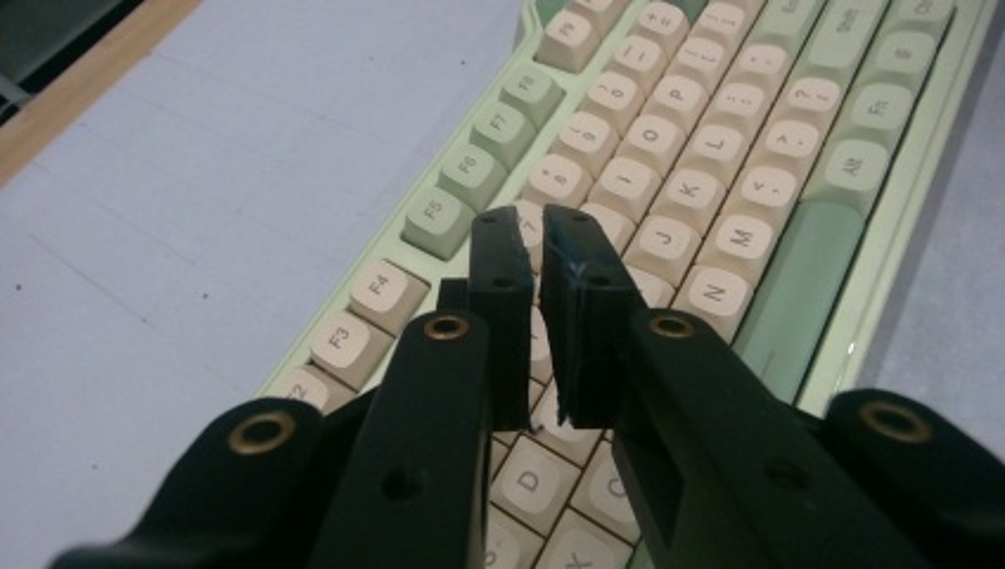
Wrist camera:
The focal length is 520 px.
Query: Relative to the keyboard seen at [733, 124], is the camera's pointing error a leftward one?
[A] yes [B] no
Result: A
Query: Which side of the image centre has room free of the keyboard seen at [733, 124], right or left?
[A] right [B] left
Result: B
